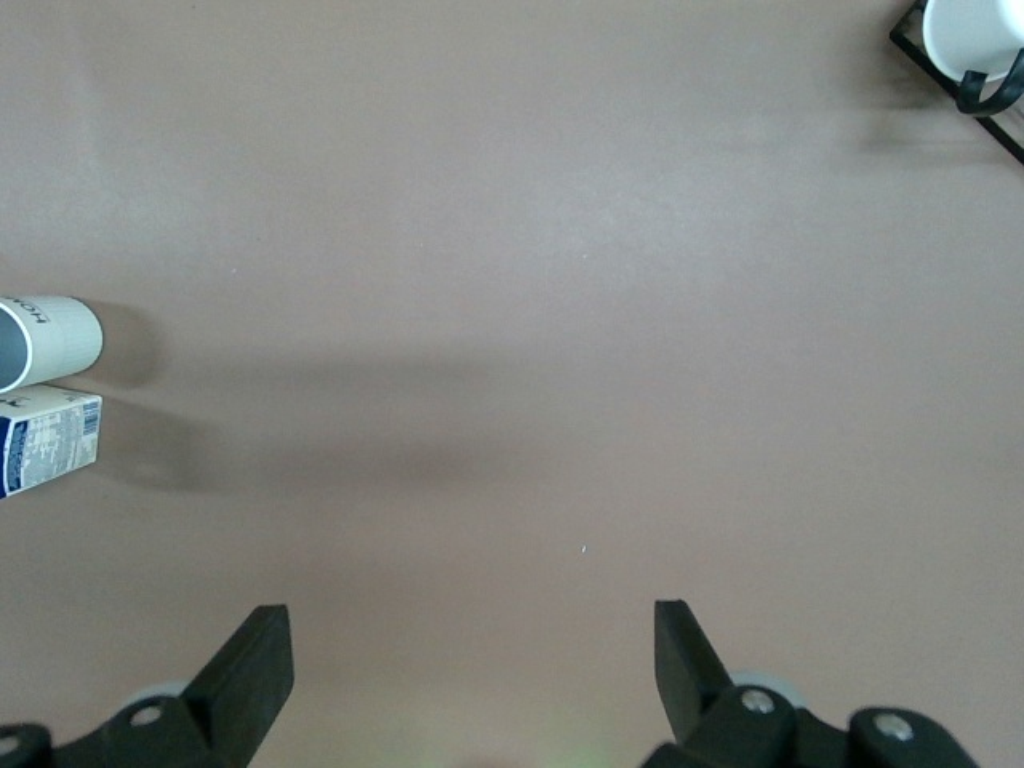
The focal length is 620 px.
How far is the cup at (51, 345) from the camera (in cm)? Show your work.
Physical size ≈ 7.7 cm
Endpoints: (51, 296), (51, 378)
Size in pixels = 378 - 296 = 82 px
Distance from the camera = focal length × physical size / size in pixels = 620 × 7.7 / 82 = 58.2 cm
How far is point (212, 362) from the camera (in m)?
0.612
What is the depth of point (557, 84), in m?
0.557
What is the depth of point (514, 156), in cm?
56.9
